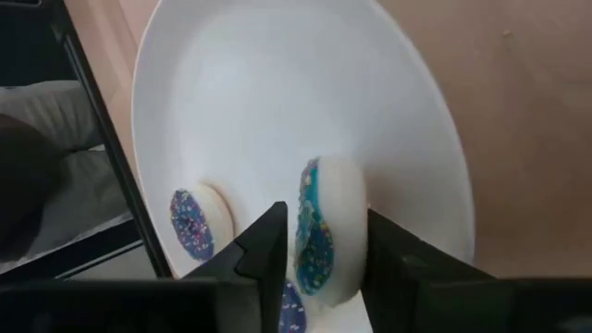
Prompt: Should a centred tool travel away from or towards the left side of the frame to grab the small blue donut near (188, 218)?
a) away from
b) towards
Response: b

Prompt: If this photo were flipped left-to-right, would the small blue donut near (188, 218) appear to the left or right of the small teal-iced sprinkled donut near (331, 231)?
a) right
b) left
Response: a

